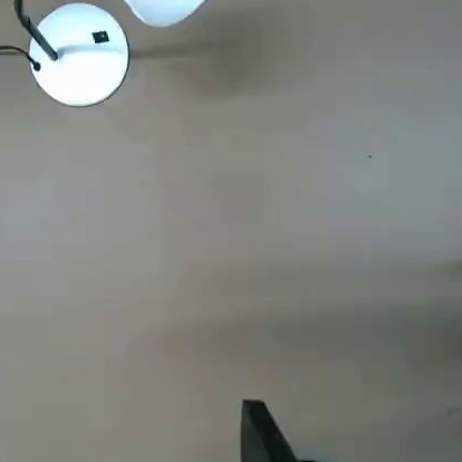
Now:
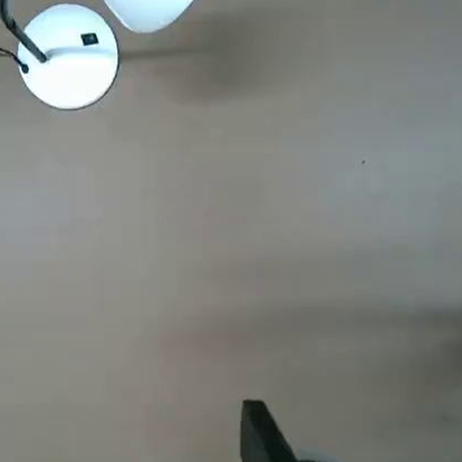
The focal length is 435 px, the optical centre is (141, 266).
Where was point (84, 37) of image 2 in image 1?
[95, 35]
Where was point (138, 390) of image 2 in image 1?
[149, 385]
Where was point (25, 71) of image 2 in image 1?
[36, 69]
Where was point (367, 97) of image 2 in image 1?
[375, 94]
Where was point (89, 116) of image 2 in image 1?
[99, 114]
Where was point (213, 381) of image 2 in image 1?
[223, 375]
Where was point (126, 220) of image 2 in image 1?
[137, 216]
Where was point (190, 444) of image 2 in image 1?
[200, 439]
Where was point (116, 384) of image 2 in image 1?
[127, 379]
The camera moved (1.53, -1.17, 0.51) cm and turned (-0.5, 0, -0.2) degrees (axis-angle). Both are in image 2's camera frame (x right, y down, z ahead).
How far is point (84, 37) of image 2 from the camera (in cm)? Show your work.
Match in image 1: (95, 35)
Lens distortion: small
Without the rotation = (95, 35) rotated by (0.5, 0, 0.2) degrees = (96, 30)
Shift in x = 96 − 84 = 12 px
Pixels from centre = 96 − 141 = -45 px
Depth = (focal length × move right − pixels from centre × move ahead) / shift = (435 × 1.53 − (-45) × 0.51) / 12 = (665.55 − (-22.95)) / 12 = 688.5 / 12 = 57.4 cm
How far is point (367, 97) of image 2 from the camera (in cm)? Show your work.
Match in image 1: (375, 94)
Lens distortion: small
Without the rotation = (375, 94) rotated by (0.5, 0, 0.2) degrees = (376, 90)
Shift in x = 376 − 367 = 9 px, too small to triangulate
Estimated depth ≈ 59.7 cm
